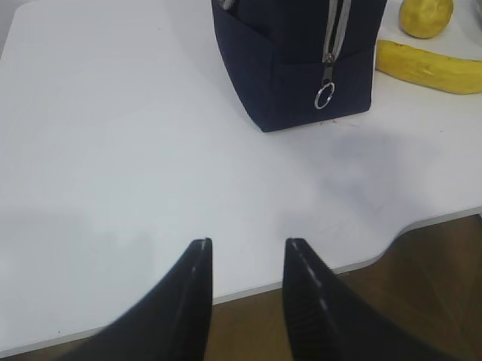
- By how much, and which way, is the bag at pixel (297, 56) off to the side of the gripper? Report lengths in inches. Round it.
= 2 right
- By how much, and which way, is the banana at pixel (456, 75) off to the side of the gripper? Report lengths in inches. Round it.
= 10 right
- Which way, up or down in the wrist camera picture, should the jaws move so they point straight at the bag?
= up
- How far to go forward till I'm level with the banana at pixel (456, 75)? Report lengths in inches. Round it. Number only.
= 14
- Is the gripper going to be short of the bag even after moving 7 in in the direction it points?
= Yes
